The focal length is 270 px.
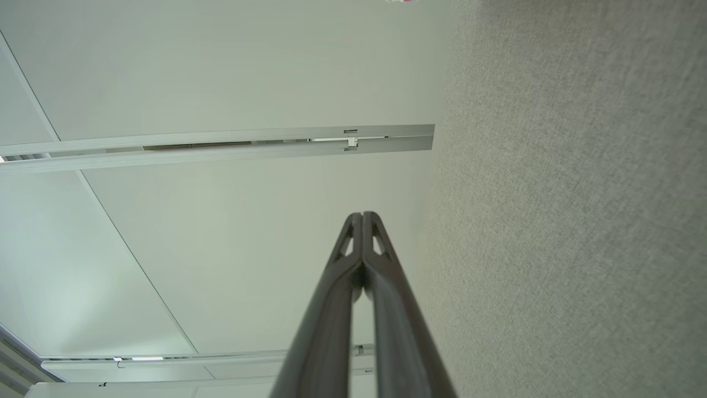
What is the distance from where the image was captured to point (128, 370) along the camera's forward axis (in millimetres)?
1210

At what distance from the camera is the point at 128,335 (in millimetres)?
1076

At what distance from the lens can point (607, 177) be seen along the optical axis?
132 millimetres

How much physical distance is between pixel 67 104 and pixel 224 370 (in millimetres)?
1219

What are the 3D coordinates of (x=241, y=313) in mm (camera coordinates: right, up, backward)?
(-438, -459, -1058)

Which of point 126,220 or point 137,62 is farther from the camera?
point 126,220

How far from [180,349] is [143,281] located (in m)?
0.444

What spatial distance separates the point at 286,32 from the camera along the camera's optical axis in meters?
0.590

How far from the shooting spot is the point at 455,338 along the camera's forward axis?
330 millimetres

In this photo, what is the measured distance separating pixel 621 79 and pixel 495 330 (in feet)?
0.688

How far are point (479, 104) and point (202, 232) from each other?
84.5 centimetres

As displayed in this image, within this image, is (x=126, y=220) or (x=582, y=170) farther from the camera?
(x=126, y=220)

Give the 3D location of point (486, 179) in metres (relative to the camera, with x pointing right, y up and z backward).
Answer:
(0.120, 0.014, -0.243)

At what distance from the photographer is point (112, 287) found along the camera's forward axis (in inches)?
36.25

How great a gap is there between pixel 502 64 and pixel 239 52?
1.902 feet

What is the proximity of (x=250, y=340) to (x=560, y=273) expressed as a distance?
128.3cm

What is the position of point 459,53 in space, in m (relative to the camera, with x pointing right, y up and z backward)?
(0.117, 0.157, -0.299)

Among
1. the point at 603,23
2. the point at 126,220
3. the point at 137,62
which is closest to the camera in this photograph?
the point at 603,23

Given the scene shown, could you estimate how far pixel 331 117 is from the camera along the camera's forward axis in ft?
2.286

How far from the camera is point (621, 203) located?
0.413ft

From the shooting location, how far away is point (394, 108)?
0.691 meters

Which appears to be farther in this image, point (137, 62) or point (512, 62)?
point (137, 62)

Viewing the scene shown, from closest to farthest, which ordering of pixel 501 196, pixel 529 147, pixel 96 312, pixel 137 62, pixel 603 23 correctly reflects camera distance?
pixel 603 23 → pixel 529 147 → pixel 501 196 → pixel 137 62 → pixel 96 312
